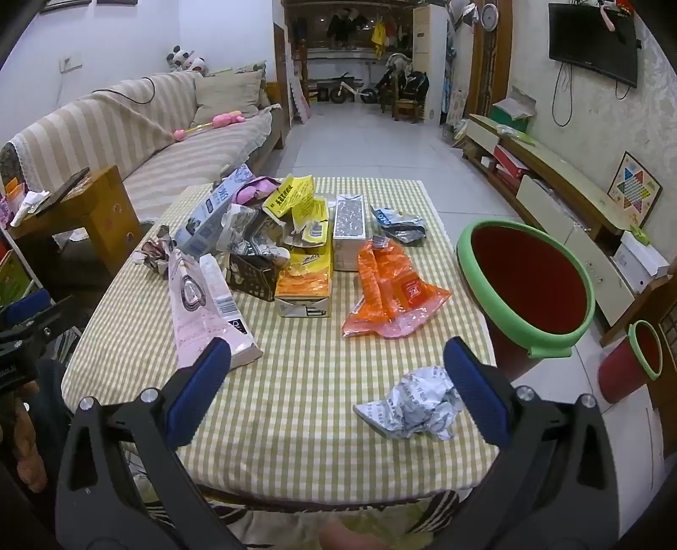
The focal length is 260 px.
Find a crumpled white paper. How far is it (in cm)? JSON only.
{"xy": [416, 402], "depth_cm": 16.0}
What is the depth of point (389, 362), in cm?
24.1
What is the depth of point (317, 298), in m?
0.264
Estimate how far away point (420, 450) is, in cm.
17.3
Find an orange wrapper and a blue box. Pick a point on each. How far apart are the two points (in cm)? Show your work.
Orange wrapper: at (389, 287), depth ≈ 26.8 cm
Blue box: at (211, 215), depth ≈ 31.4 cm
Gap across the image ≈ 23.8 cm
Depth gap = 31.4 - 26.8 = 4.6 cm
Total distance = √(gap across the image² + depth gap²) = √(23.8² + 4.6²) = 24.2 cm
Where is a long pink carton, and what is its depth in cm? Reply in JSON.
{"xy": [199, 313], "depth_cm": 22.7}
